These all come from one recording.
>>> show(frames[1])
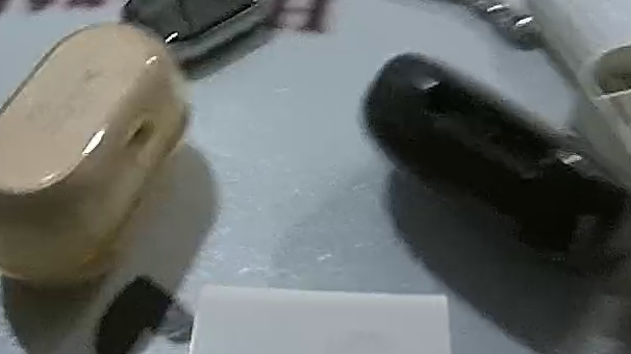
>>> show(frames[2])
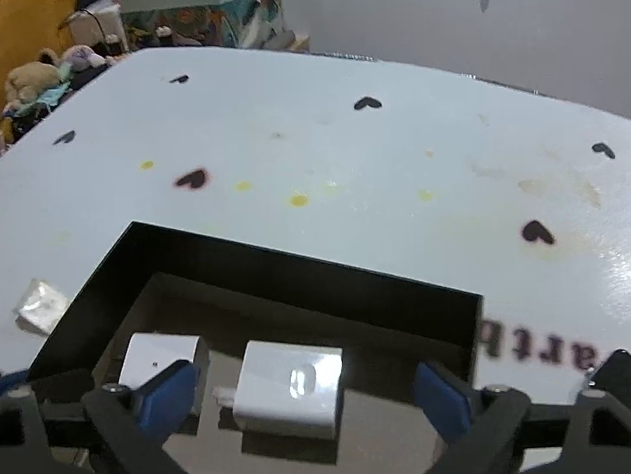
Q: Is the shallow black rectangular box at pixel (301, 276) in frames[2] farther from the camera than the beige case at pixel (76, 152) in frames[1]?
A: yes
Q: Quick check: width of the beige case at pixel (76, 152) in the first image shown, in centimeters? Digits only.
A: 4.3
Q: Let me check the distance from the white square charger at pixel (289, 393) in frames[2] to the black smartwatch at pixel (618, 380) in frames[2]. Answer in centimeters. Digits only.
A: 19.5
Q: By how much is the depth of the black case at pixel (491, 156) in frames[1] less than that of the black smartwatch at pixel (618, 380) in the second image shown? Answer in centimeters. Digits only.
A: 3.8
